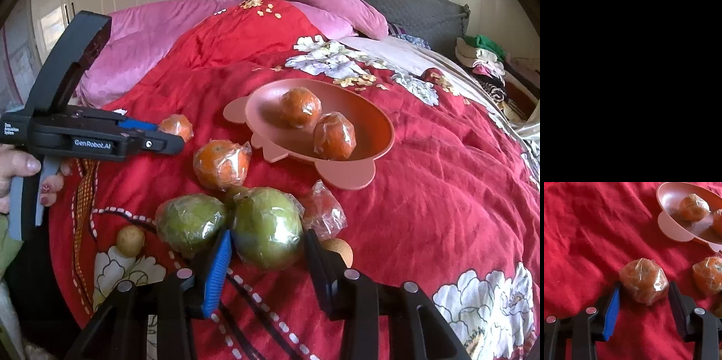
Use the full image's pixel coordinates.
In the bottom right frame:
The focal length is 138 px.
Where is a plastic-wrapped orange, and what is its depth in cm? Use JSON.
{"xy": [643, 276], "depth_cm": 10.5}
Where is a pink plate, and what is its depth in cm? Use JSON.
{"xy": [666, 221], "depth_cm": 15.3}
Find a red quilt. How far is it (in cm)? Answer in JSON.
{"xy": [560, 243], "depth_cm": 13.5}
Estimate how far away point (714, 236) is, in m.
0.182
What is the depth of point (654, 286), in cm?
10.3
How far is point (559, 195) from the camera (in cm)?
17.1
